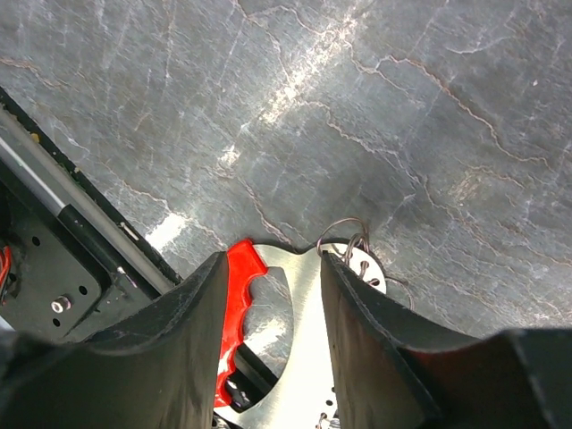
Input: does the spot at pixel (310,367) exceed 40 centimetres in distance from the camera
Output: Nope
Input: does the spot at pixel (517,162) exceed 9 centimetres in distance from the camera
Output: Yep
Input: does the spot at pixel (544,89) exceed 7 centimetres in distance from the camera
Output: Yep
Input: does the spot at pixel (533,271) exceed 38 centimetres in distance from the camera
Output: Nope
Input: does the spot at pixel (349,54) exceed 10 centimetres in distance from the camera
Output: Yep
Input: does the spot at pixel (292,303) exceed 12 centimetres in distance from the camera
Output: Yep
